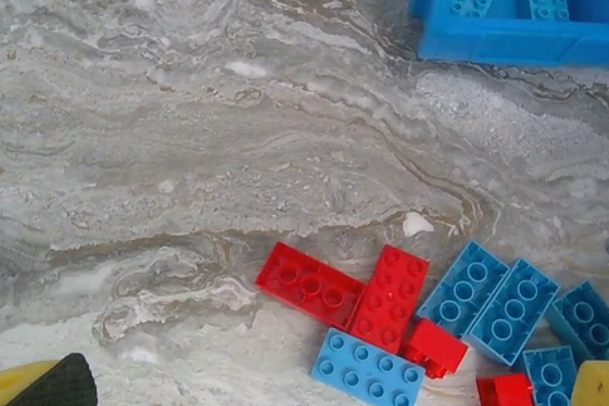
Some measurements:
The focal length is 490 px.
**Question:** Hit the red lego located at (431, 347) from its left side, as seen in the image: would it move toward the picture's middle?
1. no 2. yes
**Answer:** 1

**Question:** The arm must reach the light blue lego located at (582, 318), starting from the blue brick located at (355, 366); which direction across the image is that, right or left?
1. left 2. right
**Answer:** 2

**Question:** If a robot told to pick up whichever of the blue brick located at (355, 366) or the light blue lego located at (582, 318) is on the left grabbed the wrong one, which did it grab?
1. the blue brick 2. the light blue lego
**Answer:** 2

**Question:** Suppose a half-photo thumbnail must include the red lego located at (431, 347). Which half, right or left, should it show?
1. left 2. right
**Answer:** 2

